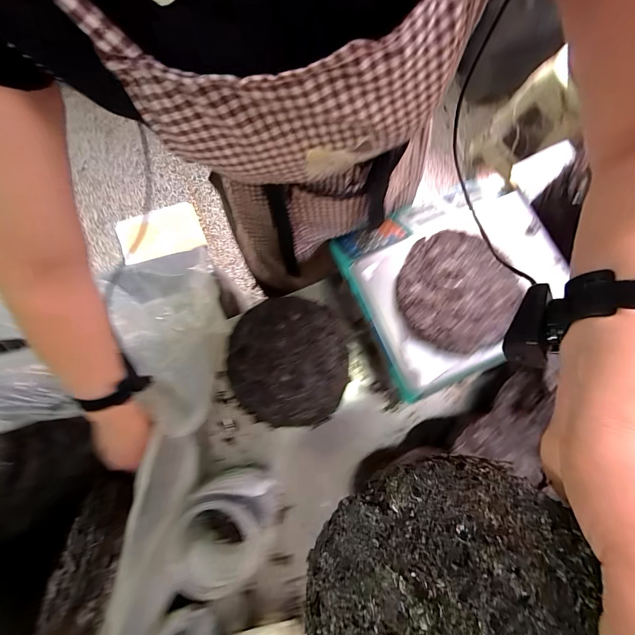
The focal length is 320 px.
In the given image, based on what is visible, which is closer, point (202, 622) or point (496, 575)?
point (496, 575)

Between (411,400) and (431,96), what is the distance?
44.0 cm

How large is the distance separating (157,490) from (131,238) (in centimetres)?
123.3

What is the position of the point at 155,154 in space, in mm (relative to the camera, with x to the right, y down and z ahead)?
(-737, -744, 1466)

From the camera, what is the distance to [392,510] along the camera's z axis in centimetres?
22.6

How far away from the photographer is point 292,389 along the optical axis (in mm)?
503

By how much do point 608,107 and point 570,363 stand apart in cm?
19.3

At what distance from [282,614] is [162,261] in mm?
751

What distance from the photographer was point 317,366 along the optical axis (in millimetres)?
506

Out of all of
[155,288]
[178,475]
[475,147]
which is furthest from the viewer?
[475,147]

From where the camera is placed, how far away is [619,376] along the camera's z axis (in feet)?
0.619

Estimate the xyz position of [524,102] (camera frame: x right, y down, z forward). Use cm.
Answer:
(74.3, -77.4, 115.6)

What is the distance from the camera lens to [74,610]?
34.7 cm

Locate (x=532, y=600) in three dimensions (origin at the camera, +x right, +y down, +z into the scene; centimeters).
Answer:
(12.0, 15.8, 17.9)

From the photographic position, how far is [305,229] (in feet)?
1.721

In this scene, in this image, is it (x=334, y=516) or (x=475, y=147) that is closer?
(x=334, y=516)

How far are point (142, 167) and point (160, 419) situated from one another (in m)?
1.392

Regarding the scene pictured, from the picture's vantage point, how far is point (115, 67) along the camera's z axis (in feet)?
0.636

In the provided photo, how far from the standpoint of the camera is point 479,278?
50.8cm

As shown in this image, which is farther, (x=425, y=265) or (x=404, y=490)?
(x=425, y=265)

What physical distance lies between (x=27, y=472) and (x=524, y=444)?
0.747 m

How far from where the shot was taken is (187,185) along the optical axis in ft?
4.719

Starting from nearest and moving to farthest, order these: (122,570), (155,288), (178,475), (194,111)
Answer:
(194,111) < (122,570) < (178,475) < (155,288)
